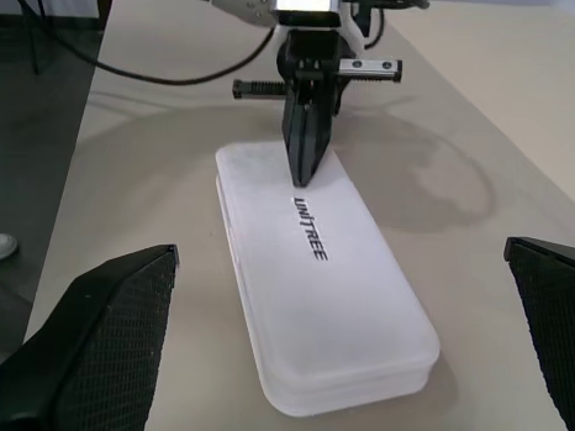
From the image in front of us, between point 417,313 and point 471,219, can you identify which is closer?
point 417,313

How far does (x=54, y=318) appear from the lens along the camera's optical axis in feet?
0.225

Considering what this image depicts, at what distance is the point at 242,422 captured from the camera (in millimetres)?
225

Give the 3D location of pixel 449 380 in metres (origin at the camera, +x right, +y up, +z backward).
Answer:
(0.083, -0.085, -0.245)

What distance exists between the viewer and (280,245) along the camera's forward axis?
0.275 m

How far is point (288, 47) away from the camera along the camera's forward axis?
1.049 feet

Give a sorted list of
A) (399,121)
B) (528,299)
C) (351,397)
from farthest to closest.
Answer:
(399,121) > (351,397) > (528,299)

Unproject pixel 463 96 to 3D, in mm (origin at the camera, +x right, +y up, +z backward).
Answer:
(189, 127, -514)

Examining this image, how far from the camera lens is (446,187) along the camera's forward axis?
38.1cm

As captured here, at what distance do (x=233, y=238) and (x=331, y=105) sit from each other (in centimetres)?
12.2

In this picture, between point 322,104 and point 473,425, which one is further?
point 322,104

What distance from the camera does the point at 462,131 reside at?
1.490ft

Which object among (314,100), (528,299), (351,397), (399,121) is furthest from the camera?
(399,121)

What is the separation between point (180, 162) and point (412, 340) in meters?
0.222

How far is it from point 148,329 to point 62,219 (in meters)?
0.262

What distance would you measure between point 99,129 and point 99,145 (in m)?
0.023

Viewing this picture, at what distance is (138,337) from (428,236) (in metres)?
0.281

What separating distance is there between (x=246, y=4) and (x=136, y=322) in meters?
0.333

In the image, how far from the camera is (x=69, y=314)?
69 mm

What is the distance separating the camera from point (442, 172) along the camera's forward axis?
1.305 feet

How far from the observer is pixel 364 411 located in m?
0.232

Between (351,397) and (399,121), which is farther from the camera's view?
(399,121)

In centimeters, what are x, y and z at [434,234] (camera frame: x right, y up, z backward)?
(10.3, -1.3, -33.5)
